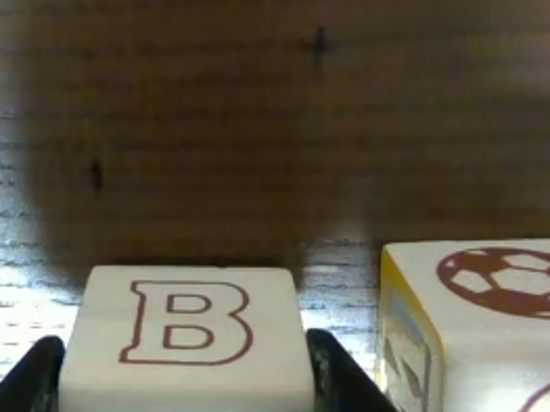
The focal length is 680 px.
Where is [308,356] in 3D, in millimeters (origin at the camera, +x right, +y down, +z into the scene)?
(4, 19, 89)

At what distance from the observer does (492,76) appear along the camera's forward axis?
0.10m

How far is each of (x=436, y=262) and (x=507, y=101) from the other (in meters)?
0.03

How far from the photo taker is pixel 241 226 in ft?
0.35

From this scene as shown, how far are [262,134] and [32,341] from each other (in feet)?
0.17

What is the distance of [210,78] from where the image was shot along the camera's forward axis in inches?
3.84

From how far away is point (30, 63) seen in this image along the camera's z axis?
9.4 centimetres

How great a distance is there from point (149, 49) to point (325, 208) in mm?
36

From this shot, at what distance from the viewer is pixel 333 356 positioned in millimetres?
90

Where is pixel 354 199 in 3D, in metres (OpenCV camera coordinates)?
(0.012, -0.001, 0.106)

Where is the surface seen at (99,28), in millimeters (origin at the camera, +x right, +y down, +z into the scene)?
(-25, -25, 93)

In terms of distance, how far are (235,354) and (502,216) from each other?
0.158ft

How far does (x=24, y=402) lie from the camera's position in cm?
7.2

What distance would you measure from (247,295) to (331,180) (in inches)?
0.84

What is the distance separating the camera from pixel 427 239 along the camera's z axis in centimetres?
10.9

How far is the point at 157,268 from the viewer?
10.5cm

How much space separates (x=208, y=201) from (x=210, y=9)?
29mm

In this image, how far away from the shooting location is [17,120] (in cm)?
9.7
